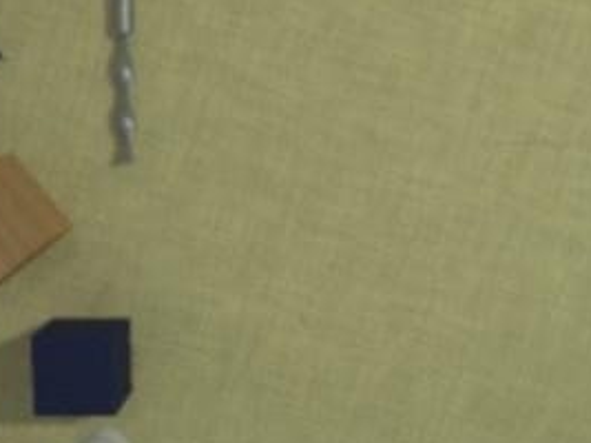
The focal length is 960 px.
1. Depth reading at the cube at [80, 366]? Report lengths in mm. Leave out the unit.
396
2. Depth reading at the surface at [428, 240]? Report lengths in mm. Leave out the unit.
415
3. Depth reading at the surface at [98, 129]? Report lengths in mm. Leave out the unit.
415
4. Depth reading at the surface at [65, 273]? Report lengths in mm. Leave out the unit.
426
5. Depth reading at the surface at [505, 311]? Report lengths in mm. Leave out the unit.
417
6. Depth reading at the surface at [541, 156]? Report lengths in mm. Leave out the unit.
407
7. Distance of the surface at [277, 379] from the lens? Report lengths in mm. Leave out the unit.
427
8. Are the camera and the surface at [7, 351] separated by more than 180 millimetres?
Yes.
